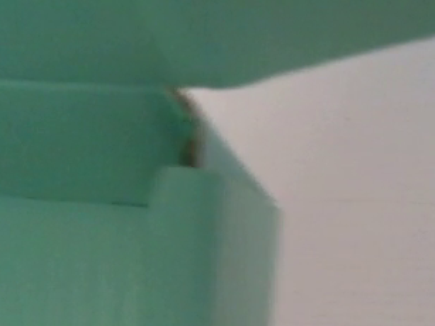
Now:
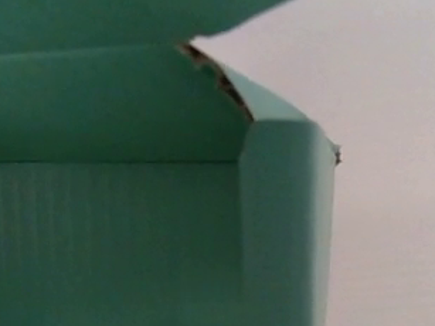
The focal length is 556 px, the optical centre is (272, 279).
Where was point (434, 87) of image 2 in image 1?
out of view
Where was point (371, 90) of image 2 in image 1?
out of view
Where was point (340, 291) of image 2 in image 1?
[429, 310]
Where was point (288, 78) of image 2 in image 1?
[400, 53]
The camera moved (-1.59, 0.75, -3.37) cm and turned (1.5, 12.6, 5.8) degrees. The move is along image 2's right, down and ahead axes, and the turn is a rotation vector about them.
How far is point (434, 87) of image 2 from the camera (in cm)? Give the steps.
In image 1: out of view, so can't triangulate
Estimated depth ≈ 25.5 cm
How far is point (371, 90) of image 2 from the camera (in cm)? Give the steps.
In image 1: out of view, so can't triangulate
Estimated depth ≈ 26.5 cm
